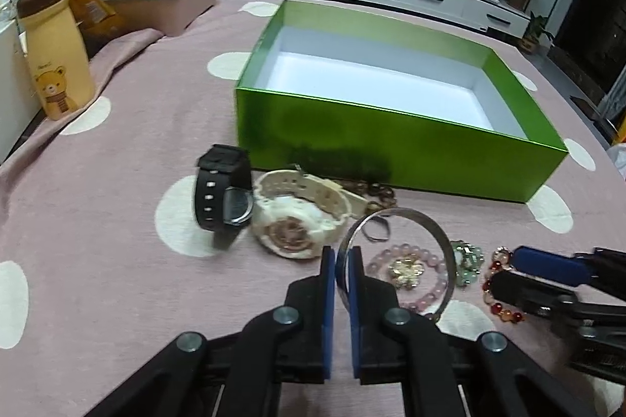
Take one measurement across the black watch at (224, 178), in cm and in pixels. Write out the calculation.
Real span ≈ 4.8 cm
Opposite edges: (220, 232), (228, 145)
Span in the image = √((228 − 220)² + (232 − 145)²) = 87 px
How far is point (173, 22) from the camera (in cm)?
35.5
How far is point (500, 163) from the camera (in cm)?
23.0
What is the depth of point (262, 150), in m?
0.22
